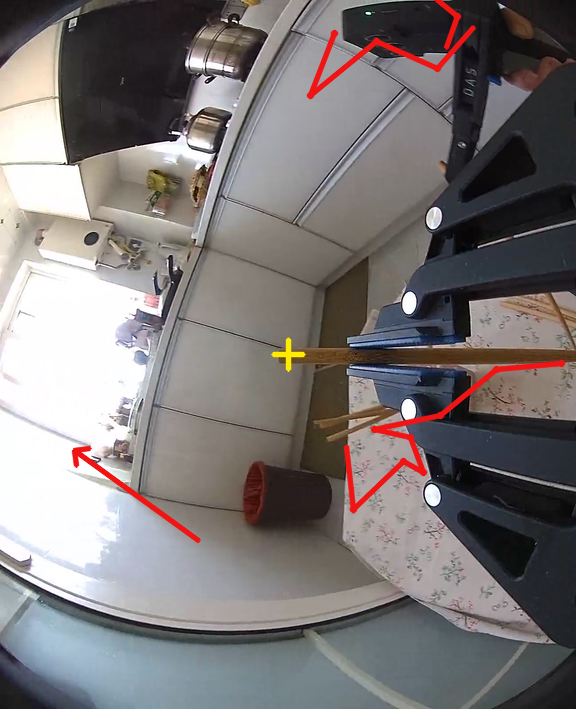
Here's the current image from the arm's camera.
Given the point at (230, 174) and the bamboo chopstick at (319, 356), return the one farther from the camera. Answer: The point at (230, 174)
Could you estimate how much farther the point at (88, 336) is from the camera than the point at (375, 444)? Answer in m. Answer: 1.00 meters
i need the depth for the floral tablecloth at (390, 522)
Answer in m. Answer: 0.40 meters
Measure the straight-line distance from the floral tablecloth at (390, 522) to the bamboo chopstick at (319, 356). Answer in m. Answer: 0.44 meters
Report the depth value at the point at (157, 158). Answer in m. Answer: 1.23 meters
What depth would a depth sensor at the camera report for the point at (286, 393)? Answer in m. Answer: 1.31 meters
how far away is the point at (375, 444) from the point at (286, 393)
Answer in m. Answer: 0.82 meters
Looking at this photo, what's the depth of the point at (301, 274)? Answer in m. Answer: 1.42 meters
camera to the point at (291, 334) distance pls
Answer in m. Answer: 1.39 meters
